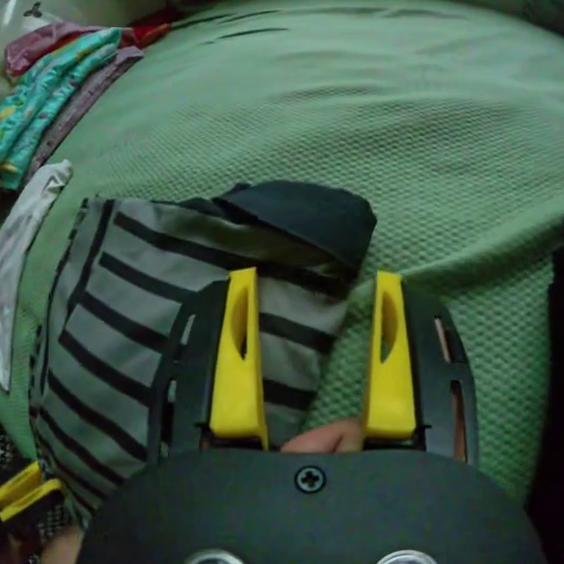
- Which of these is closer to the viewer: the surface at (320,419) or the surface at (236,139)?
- the surface at (320,419)
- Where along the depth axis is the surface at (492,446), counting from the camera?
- 0.118m
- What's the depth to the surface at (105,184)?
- 0.315m
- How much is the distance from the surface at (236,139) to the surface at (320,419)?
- 0.292m
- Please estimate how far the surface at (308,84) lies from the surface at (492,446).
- 0.437m
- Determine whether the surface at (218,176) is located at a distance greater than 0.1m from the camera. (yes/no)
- yes
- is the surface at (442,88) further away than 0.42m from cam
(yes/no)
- no
